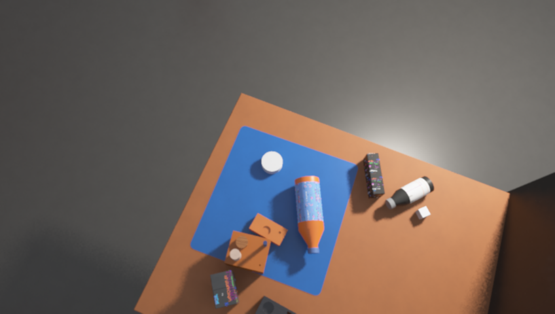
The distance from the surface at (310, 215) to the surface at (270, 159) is 205 mm.
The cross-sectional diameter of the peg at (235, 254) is 24 mm.
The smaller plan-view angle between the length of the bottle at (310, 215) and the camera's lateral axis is 86 deg.
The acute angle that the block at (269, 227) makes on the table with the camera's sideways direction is 29 deg.
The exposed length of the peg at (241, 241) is 11 mm.
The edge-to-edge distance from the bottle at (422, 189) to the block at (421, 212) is 25 mm.
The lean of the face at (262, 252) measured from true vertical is 90 deg.
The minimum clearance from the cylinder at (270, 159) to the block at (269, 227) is 125 mm.
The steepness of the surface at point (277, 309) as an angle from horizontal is 0 deg.
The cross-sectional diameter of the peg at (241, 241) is 30 mm.
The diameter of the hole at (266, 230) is 24 mm.
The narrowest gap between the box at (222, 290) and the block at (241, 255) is 14 mm.
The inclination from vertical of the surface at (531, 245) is 0 deg.
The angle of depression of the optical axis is 70 deg.
